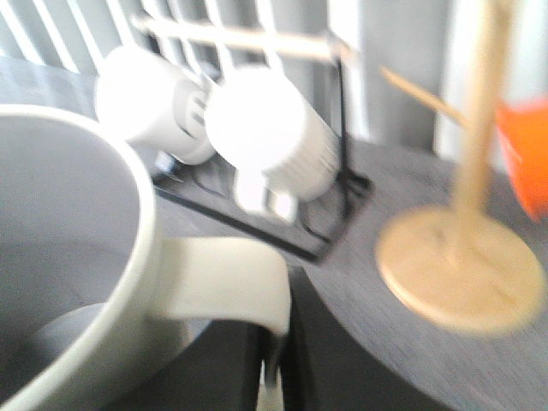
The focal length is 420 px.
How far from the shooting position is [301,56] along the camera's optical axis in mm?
349

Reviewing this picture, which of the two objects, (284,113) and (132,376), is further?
(284,113)

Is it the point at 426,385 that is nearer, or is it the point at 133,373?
the point at 133,373

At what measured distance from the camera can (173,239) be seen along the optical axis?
8.9 cm

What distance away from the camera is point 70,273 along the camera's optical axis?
0.137m

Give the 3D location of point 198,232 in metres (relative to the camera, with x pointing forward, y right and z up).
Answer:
(0.442, -0.077, -0.039)

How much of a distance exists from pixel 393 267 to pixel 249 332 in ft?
1.017

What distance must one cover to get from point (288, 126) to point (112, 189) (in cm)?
21.1

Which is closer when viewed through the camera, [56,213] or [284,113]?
[56,213]

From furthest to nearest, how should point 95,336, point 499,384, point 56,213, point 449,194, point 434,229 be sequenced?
1. point 449,194
2. point 434,229
3. point 499,384
4. point 56,213
5. point 95,336

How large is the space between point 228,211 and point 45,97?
0.447 meters

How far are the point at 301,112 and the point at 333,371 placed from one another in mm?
261

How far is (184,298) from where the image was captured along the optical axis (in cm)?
7.8

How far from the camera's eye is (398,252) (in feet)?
1.243

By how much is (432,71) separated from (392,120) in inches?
3.12

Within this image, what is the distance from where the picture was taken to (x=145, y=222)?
0.251 feet

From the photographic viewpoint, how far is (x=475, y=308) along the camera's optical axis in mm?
329

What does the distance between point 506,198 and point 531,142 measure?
0.596 ft

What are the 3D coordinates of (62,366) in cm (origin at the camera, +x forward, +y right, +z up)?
(5.9, -2.9, -2.4)

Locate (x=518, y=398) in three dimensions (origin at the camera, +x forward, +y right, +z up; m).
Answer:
(0.281, 0.164, -0.135)

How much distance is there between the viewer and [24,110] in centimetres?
10.0

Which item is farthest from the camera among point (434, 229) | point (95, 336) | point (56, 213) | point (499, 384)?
point (434, 229)

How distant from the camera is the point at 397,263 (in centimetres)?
36.9
